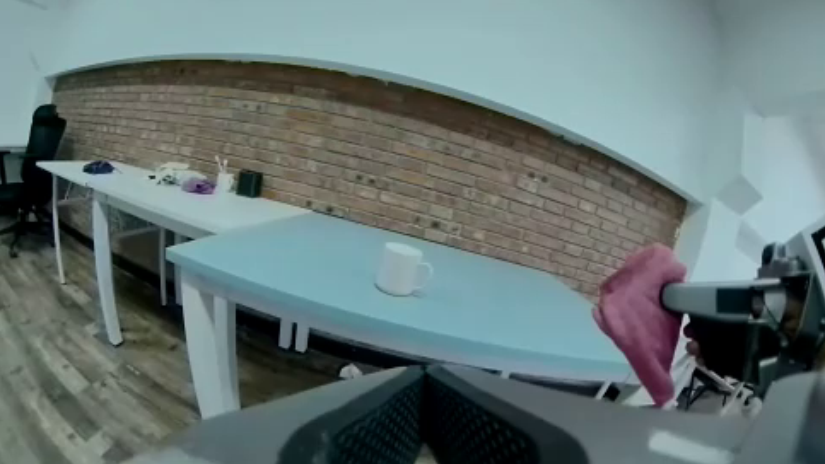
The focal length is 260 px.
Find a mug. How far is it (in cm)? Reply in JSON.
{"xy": [397, 275], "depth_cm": 49.6}
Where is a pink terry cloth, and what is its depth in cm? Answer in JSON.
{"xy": [629, 314], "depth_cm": 19.1}
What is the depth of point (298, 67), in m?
1.052
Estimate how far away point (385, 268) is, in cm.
50.3
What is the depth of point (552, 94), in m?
0.928
